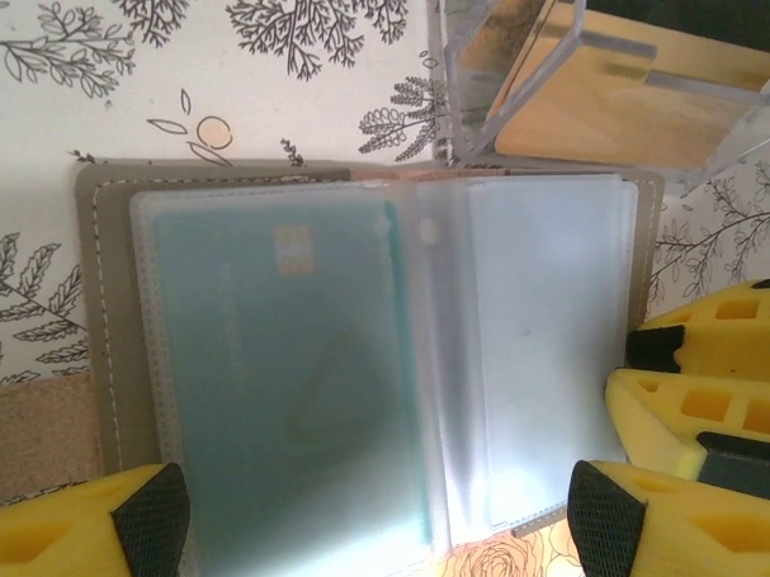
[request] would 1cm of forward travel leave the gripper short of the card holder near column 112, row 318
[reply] yes
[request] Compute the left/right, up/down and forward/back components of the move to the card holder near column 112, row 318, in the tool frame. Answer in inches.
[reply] left by 2.1in; up by 1.0in; forward by 0.8in
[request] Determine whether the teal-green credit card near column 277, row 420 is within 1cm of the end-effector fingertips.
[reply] no
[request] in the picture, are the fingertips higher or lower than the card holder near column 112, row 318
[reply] lower
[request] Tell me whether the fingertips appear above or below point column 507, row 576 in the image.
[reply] above
